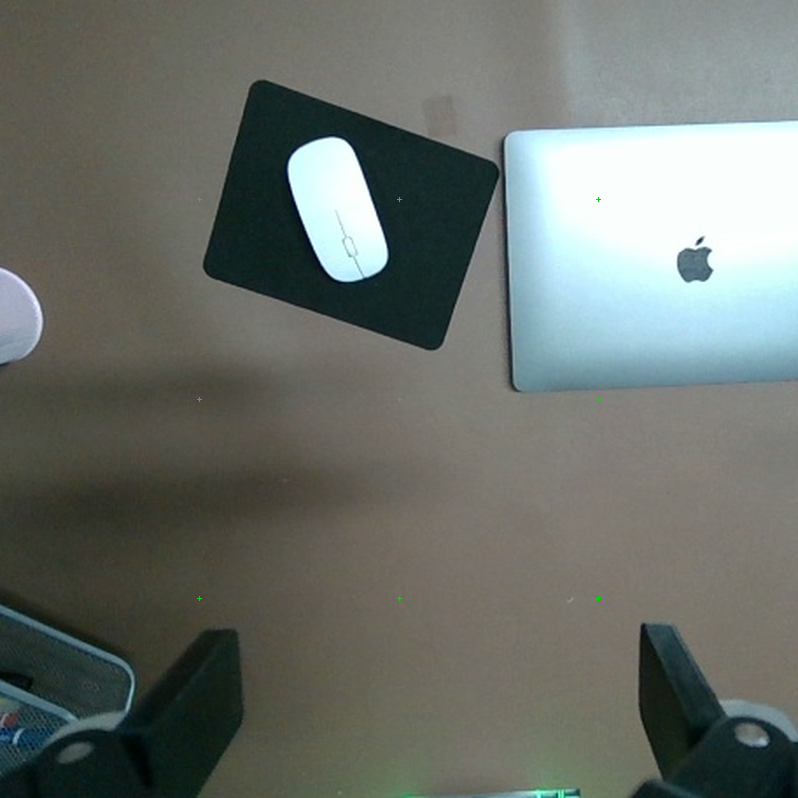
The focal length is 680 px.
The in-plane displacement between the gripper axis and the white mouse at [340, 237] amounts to 105mm left and 146mm up.
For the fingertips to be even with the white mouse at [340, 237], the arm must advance 380mm.
